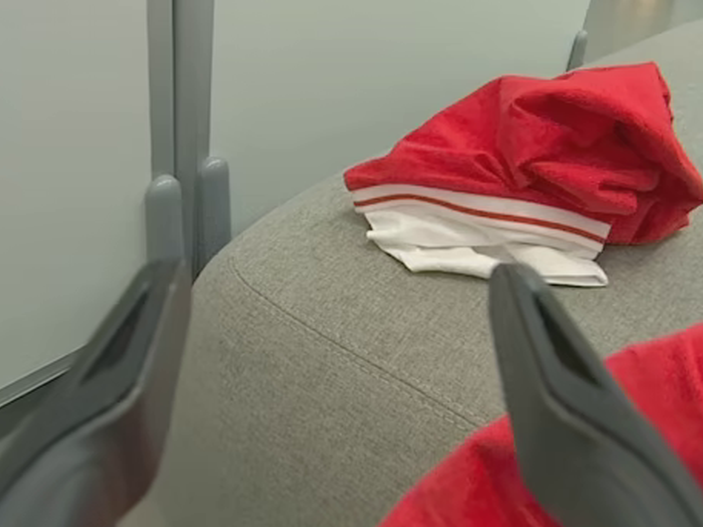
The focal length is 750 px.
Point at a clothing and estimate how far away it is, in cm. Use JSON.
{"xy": [539, 172], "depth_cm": 39.4}
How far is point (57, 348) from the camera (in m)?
0.72
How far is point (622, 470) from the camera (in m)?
0.07
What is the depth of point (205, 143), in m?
0.77
